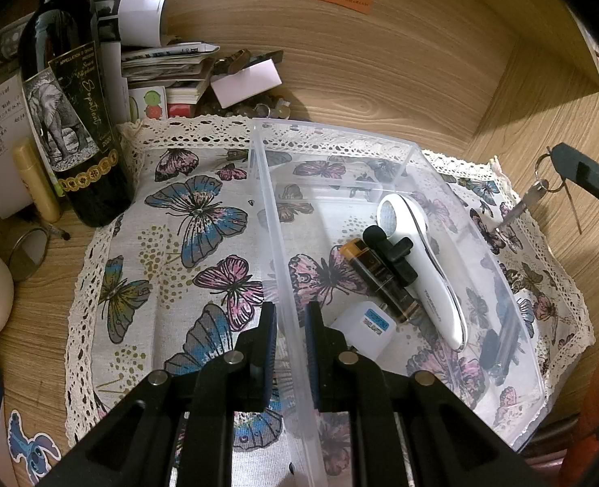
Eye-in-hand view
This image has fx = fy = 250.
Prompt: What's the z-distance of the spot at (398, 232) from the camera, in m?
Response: 0.198m.

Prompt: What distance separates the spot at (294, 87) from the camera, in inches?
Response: 11.9in.

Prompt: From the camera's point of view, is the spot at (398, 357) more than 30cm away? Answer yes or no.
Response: No.

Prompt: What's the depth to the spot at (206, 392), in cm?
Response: 5.9cm.

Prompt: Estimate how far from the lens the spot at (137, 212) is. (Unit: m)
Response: 0.185m.

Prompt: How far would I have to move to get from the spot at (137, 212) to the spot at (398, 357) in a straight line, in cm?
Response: 24.4cm.

